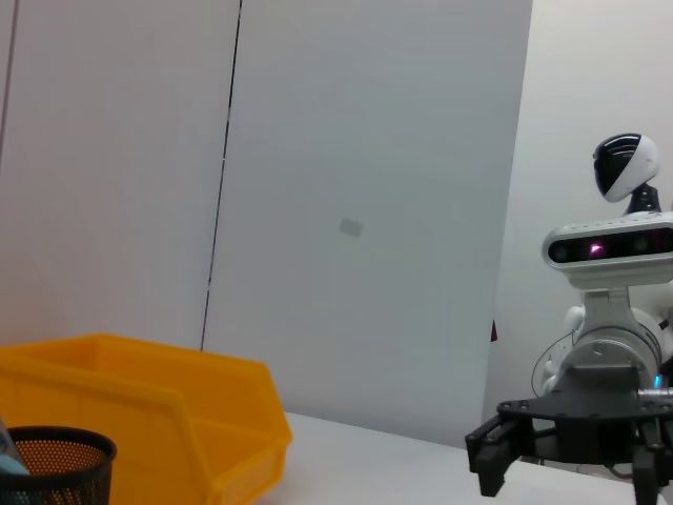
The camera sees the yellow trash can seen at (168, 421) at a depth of 1.5 feet.
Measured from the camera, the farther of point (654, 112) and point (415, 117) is point (654, 112).
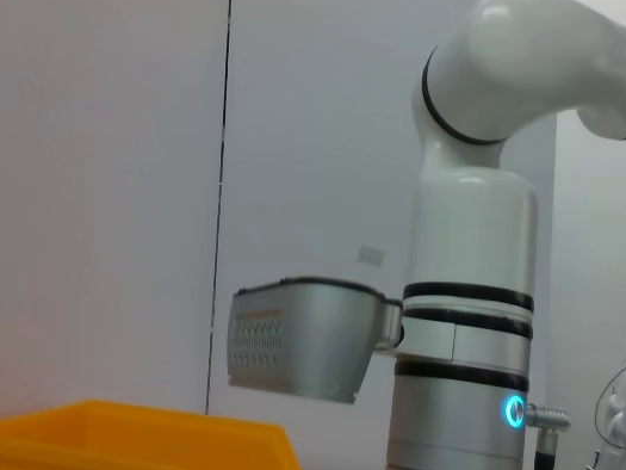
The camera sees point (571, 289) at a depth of 7.6 feet.
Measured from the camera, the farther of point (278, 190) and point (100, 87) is point (278, 190).
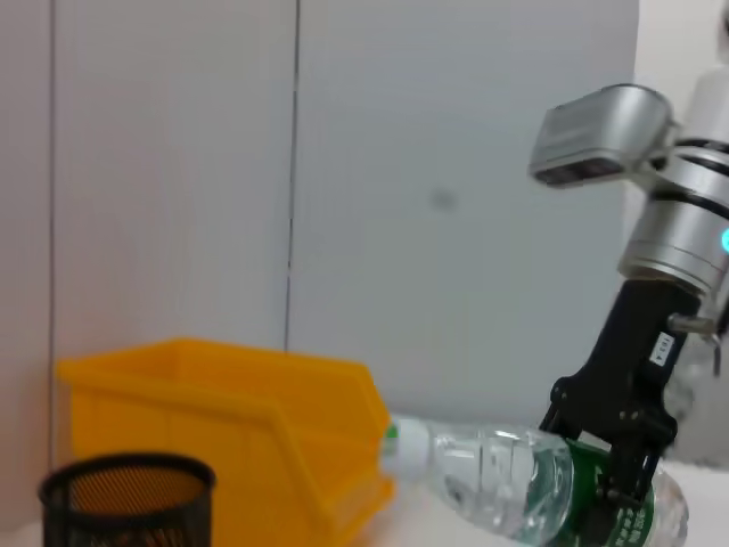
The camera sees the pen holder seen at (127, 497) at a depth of 1.2 feet.
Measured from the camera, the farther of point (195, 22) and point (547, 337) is point (547, 337).
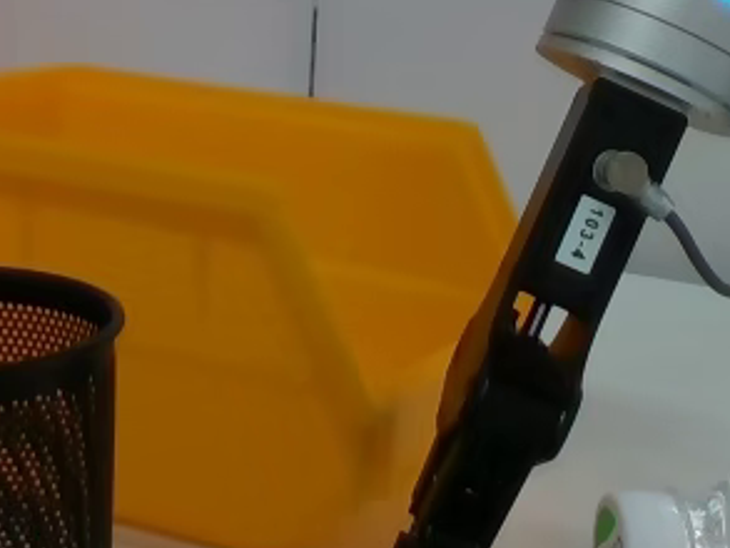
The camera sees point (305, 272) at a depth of 1.4 feet.
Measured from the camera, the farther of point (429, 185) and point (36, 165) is point (429, 185).
